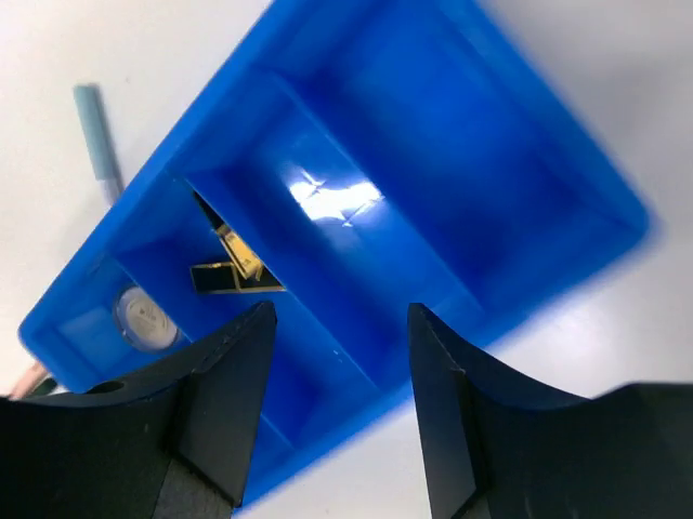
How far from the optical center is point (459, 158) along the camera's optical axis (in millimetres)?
278

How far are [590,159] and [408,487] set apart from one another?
30.1 centimetres

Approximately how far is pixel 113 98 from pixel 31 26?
3.27 inches

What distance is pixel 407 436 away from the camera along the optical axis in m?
0.35

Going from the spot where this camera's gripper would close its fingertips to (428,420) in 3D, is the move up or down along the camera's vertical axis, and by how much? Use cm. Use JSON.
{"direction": "down", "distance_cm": 2.2}

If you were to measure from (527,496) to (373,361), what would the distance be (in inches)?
8.90

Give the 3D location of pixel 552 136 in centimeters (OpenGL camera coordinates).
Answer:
(9.0, 5.5, -19.3)

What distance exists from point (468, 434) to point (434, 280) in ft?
0.78

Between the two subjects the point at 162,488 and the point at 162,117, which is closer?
the point at 162,488

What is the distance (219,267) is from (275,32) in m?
0.17

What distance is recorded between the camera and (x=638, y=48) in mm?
244

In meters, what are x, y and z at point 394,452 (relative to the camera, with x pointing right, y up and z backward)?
(0.032, -0.164, -0.353)

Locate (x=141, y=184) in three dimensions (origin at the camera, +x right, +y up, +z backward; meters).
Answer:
(-0.125, 0.042, -0.246)

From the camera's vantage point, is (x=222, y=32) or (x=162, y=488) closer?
(x=162, y=488)

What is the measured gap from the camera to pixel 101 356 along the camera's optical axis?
0.32m

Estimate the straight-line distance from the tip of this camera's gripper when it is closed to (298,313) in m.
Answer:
0.19

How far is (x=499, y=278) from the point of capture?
0.27m

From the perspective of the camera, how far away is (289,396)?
0.32m

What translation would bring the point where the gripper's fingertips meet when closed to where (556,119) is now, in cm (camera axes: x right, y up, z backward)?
(9.5, 8.0, -3.9)

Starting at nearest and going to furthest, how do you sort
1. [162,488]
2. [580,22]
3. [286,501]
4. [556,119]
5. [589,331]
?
1. [162,488]
2. [556,119]
3. [580,22]
4. [589,331]
5. [286,501]

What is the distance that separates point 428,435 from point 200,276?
0.827 ft

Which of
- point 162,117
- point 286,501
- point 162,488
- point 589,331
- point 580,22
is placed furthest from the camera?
point 286,501

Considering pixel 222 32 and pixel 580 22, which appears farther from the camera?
pixel 222 32

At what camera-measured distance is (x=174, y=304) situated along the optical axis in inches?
11.80

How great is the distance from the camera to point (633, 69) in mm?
247

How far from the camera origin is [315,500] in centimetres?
38.6

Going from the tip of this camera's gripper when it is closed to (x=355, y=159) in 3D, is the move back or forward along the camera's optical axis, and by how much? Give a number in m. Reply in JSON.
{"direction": "forward", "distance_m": 0.113}
